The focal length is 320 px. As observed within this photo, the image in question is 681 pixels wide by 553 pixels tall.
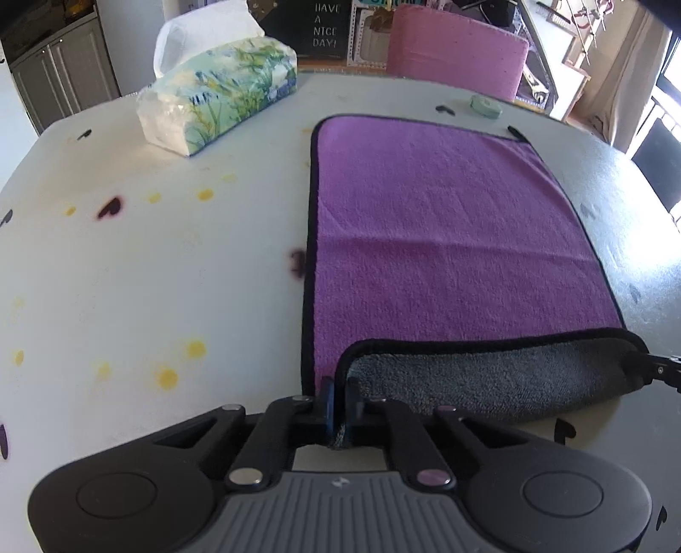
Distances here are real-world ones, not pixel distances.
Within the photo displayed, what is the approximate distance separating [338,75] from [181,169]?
27.6cm

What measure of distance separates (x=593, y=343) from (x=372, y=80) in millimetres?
426

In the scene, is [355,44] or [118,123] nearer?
[118,123]

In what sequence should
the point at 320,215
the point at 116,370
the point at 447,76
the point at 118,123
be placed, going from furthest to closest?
1. the point at 447,76
2. the point at 118,123
3. the point at 320,215
4. the point at 116,370

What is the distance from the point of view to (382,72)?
1443 mm

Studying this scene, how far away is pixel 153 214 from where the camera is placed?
0.230m

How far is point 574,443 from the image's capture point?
0.567 ft

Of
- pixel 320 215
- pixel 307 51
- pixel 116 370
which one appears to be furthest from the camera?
pixel 307 51

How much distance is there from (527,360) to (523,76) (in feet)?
7.195

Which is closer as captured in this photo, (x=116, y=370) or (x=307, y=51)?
(x=116, y=370)

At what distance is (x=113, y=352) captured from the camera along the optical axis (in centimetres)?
17.7

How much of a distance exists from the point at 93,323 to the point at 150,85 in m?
0.227

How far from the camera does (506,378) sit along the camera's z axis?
0.175 m

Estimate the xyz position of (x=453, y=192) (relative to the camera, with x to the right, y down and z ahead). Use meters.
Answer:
(0.104, -0.107, 0.261)

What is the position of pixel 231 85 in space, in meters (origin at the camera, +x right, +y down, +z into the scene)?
(-0.104, -0.218, 0.239)

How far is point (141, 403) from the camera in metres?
0.165

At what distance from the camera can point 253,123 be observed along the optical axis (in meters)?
0.295

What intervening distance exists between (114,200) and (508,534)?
13.66 inches

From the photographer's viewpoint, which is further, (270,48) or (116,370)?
(270,48)

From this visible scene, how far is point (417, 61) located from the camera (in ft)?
3.864

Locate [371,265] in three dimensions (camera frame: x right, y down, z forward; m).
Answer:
(0.023, -0.031, 0.217)

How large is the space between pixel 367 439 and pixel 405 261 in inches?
5.98

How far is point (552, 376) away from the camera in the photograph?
180 mm
